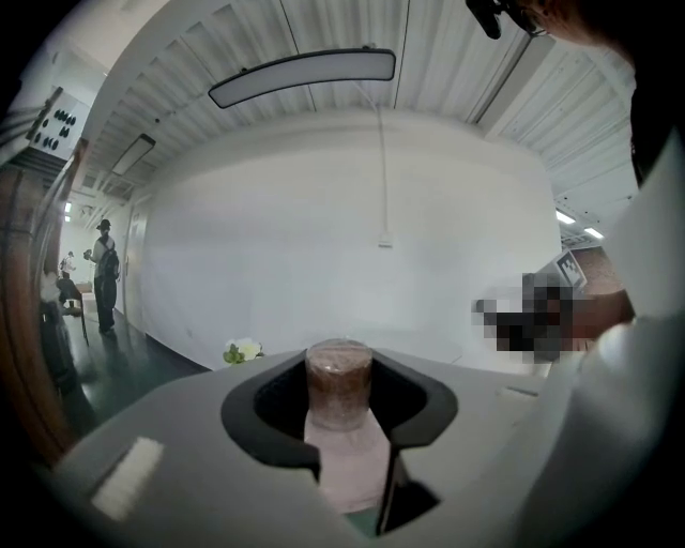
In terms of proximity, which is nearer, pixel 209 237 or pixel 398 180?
pixel 398 180

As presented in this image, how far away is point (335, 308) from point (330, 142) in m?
1.310

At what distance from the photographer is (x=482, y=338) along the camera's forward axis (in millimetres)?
934

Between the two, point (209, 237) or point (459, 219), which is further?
point (209, 237)

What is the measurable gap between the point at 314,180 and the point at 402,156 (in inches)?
28.10

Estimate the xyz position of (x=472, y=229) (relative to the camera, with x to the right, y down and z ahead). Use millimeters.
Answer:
(969, -312, 972)

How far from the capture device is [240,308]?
45.24 inches

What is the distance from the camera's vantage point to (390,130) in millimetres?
1064

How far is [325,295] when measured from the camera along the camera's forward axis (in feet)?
3.524

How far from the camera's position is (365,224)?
1.063 metres

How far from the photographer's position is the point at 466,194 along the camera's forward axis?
0.983 metres

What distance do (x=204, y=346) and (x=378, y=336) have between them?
5.153 ft

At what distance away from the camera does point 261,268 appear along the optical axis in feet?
3.729

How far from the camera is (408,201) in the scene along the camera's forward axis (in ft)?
3.397

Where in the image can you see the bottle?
(339, 376)

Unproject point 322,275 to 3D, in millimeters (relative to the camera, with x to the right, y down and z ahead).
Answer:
(-120, 25, 1082)

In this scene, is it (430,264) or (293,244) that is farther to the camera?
(293,244)

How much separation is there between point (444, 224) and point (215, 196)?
1.968m
